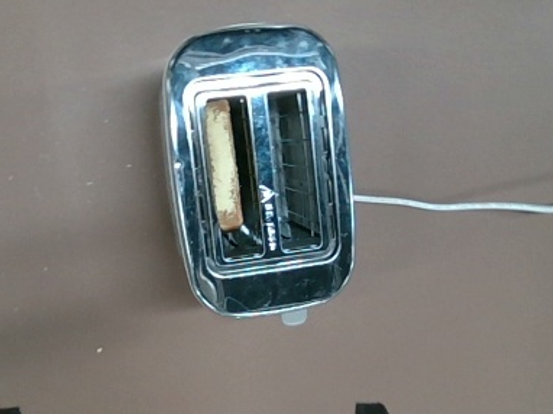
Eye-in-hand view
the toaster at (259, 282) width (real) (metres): 0.152
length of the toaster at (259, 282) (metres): 0.242
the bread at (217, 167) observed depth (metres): 0.466
